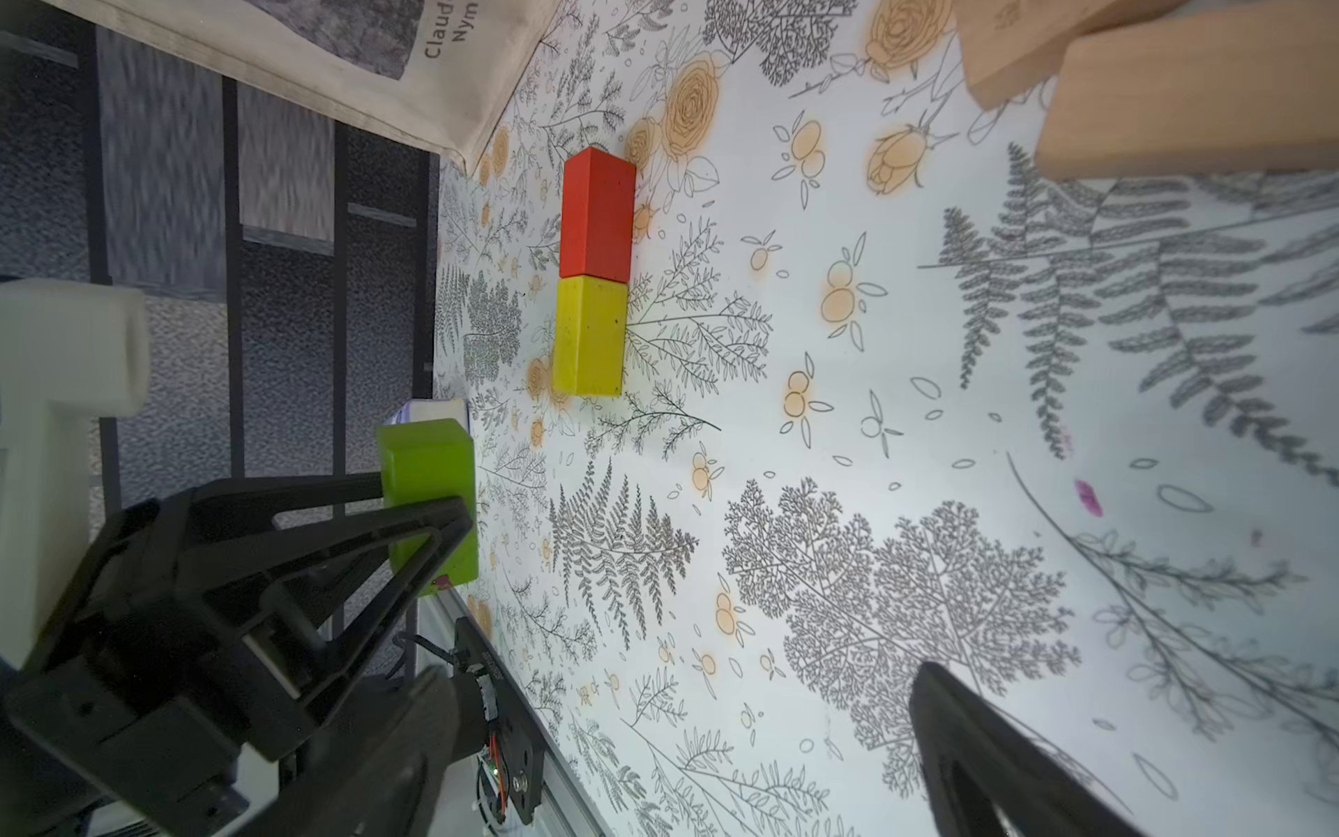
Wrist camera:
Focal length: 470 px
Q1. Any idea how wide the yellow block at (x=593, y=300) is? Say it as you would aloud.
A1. Four centimetres

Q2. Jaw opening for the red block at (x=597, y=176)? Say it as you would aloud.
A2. Four centimetres

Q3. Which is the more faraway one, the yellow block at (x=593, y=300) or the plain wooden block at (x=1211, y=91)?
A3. The yellow block

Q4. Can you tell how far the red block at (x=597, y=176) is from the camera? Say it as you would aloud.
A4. Twenty-four centimetres

